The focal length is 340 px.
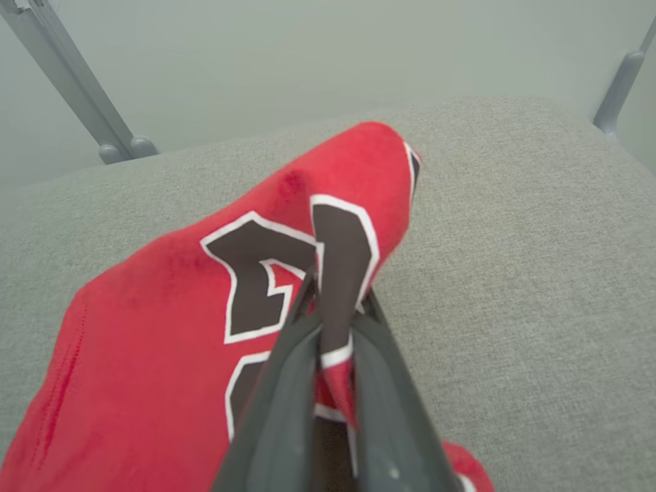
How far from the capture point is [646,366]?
0.556 feet

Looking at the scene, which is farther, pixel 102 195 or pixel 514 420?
pixel 102 195

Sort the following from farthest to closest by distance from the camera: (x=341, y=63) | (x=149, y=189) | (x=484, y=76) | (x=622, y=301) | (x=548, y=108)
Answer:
(x=484, y=76) > (x=341, y=63) > (x=548, y=108) > (x=149, y=189) > (x=622, y=301)

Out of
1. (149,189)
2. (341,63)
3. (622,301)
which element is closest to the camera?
(622,301)

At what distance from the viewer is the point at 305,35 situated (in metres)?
0.535

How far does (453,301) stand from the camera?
0.202m

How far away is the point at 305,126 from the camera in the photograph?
0.363 metres

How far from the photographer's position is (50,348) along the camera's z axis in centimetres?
20.8

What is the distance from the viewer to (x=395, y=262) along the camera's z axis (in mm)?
222

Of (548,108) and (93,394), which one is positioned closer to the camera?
(93,394)

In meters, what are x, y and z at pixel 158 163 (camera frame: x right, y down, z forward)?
(-0.178, -0.087, 0.348)

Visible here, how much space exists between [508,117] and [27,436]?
1.427 ft

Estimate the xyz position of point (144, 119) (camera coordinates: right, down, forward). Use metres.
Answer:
(-0.338, -0.234, 0.608)

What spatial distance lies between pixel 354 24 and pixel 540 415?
576 millimetres

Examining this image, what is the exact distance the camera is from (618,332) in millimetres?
181

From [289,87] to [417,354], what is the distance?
549 millimetres

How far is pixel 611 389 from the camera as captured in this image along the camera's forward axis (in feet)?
0.542

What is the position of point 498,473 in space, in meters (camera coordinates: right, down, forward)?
(0.076, 0.102, 0.149)

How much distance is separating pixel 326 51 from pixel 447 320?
20.54 inches

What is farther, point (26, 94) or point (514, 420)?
point (26, 94)

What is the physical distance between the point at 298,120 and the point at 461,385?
0.580m

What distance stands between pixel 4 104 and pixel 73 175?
36.7 centimetres

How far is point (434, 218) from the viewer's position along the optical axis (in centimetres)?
24.4
